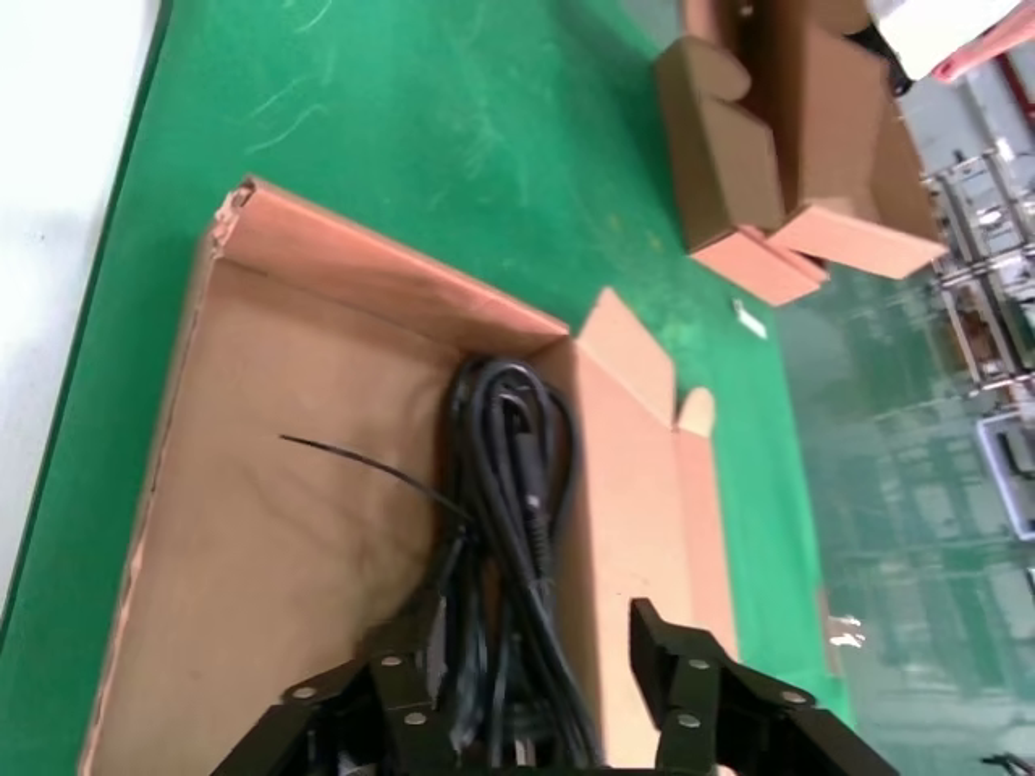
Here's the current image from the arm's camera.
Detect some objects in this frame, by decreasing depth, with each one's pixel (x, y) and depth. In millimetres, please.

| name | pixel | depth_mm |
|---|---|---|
| open cardboard box | [789, 144] | 494 |
| black coiled cable | [510, 694] | 250 |
| open cardboard box | [257, 565] | 241 |

